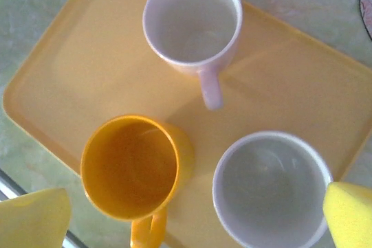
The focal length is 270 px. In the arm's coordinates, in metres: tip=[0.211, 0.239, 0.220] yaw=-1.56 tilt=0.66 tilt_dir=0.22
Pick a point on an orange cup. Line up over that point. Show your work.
Orange cup: at (131, 165)
Going straight down, the gripper lands at: (219, 172)
Error right in the image ≈ -0.104 m
Error up in the image ≈ 0.002 m
Image right, in the arm's axes = (cos(yaw), sin(yaw)) = (cos(-1.56), sin(-1.56)) = (0.011, -1.000)
Image up, in the arm's axes = (-sin(yaw), cos(yaw)) = (1.000, 0.011)
Move = error right × image right + error up × image up = -0.104 × (0.011, -1.000) + 0.002 × (1.000, 0.011) = (0.001, 0.104) m
Goal = tip + move = (0.211, 0.239) + (0.001, 0.104) = (0.212, 0.343) m
Length of the move = √(0.001² + 0.104²) = 0.104 m
Lined up to begin with (within 0.02 m)? 0.104 ≥ 0.02, so no
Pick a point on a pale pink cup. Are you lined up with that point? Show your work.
Pale pink cup: at (192, 20)
Going straight down, the gripper lands at: (219, 172)
Error right in the image ≈ -0.027 m
Error up in the image ≈ 0.151 m
Image right, in the arm's axes = (cos(yaw), sin(yaw)) = (cos(-1.56), sin(-1.56)) = (0.011, -1.000)
Image up, in the arm's axes = (-sin(yaw), cos(yaw)) = (1.000, 0.011)
Move = error right × image right + error up × image up = -0.027 × (0.011, -1.000) + 0.151 × (1.000, 0.011) = (0.151, 0.029) m
Goal = tip + move = (0.211, 0.239) + (0.151, 0.029) = (0.362, 0.268) m
Length of the move = √(0.151² + 0.029²) = 0.154 m
Lined up (within 0.02 m)? 0.154 ≥ 0.02, so no
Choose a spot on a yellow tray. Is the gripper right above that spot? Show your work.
Yellow tray: at (86, 58)
Going straight down, the gripper lands at: (219, 172)
Error right in the image ≈ -0.168 m
Error up in the image ≈ 0.132 m
Image right, in the arm's axes = (cos(yaw), sin(yaw)) = (cos(-1.56), sin(-1.56)) = (0.011, -1.000)
Image up, in the arm's axes = (-sin(yaw), cos(yaw)) = (1.000, 0.011)
Move = error right × image right + error up × image up = -0.168 × (0.011, -1.000) + 0.132 × (1.000, 0.011) = (0.130, 0.169) m
Goal = tip + move = (0.211, 0.239) + (0.130, 0.169) = (0.341, 0.408) m
Length of the move = √(0.130² + 0.169²) = 0.213 m
Lined up (within 0.02 m)? 0.213 ≥ 0.02, so no
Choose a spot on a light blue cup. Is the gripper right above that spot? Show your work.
Light blue cup: at (271, 192)
Going straight down, the gripper lands at: (219, 172)
Error right in the image ≈ 0.044 m
Error up in the image ≈ -0.028 m
Image right, in the arm's axes = (cos(yaw), sin(yaw)) = (cos(-1.56), sin(-1.56)) = (0.011, -1.000)
Image up, in the arm's axes = (-sin(yaw), cos(yaw)) = (1.000, 0.011)
Move = error right × image right + error up × image up = 0.044 × (0.011, -1.000) + (-0.028) × (1.000, 0.011) = (-0.028, -0.044) m
Goal = tip + move = (0.211, 0.239) + (-0.028, -0.044) = (0.183, 0.195) m
Length of the move = √((-0.028)² + (-0.044)²) = 0.052 m
Lined up (within 0.02 m)? 0.052 ≥ 0.02, so no
